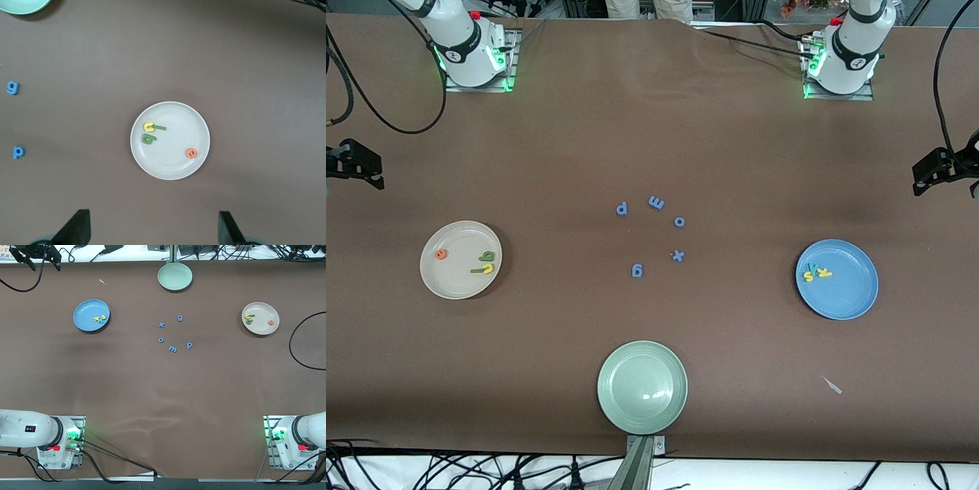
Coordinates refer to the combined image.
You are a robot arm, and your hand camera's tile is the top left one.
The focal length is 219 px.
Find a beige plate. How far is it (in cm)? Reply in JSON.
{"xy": [175, 163], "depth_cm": 56.9}
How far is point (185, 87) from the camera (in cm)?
54.9
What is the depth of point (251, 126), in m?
0.558
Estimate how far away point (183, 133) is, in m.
0.557
